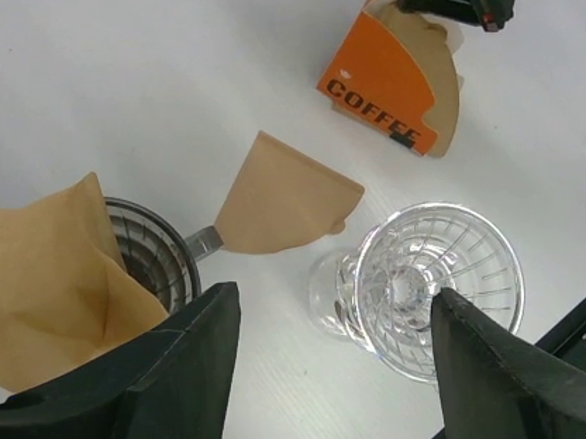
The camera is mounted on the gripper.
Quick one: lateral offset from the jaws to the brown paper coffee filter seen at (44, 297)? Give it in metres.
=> 0.154 metres left
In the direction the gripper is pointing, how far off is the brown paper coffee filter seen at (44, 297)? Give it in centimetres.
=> roughly 7.9 centimetres
